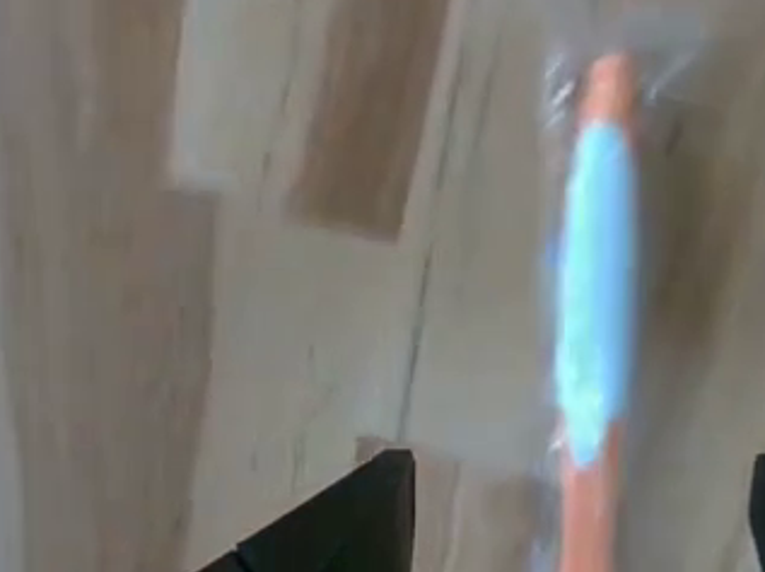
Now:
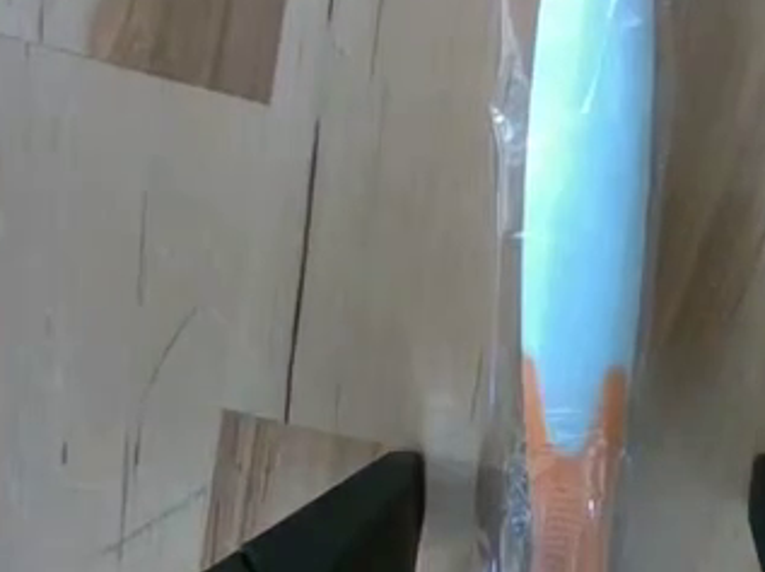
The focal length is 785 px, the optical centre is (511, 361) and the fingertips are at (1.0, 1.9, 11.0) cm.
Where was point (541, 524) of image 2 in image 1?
[567, 518]
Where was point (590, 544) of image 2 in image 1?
[599, 534]
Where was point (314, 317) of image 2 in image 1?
[420, 377]
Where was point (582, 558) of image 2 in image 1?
[594, 544]
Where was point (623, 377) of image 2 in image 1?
[619, 419]
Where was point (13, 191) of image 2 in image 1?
[236, 300]
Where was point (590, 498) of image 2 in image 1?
[598, 502]
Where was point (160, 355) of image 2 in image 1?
[318, 401]
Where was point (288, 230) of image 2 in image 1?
[405, 322]
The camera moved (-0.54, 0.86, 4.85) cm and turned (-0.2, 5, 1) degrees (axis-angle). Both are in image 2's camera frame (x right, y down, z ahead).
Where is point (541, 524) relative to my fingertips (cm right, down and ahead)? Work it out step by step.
Match in image 1: (567, 518)
Lens distortion: small
Corrected for the turn = (567, 518) rotated by (0.2, -5, -1) degrees = (501, 514)
Shift in x = 501 - 541 = -40 px
Pixels from centre = 501 - 511 = -10 px
Depth = (focal length * move right - pixels from centre * move ahead) / shift = (785 * (-0.54) - (-10) * 4.85) / (-40) = (-423.9 - (-48.5)) / (-40) = -375.4 / (-40) = 9.4 cm
Right of the camera = (x - centre x) * depth / focal length = (541 - 511) * 9.4 / 785 = 0.4 cm
Down from the camera = (y - centre y) * depth / focal length = (524 - 361) * 9.4 / 785 = 2.0 cm
Offset = (right, down, depth) - fingertips = (0.4, 2.0, 9.4) - (1.0, 1.9, 11.0) = (-0.6, 0.1, -1.6) cm
Between the fingers? yes
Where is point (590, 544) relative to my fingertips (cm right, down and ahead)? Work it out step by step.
Match in image 1: (599, 534)
Lens distortion: small
Corrected for the turn = (599, 534) rotated by (0.2, -5, -1) degrees = (533, 529)
Shift in x = 533 - 590 = -57 px
Pixels from centre = 533 - 511 = 22 px
Depth = (focal length * move right - pixels from centre * move ahead) / shift = (785 * (-0.54) - 22 * 4.85) / (-57) = (-423.9 - 106.7) / (-57) = -530.6 / (-57) = 9.3 cm
Right of the camera = (x - centre x) * depth / focal length = (590 - 511) * 9.3 / 785 = 0.9 cm
Down from the camera = (y - centre y) * depth / focal length = (544 - 361) * 9.3 / 785 = 2.2 cm
Offset = (right, down, depth) - fingertips = (0.9, 2.2, 9.3) - (1.0, 1.9, 11.0) = (-0.1, 0.3, -1.7) cm
Between the fingers? yes
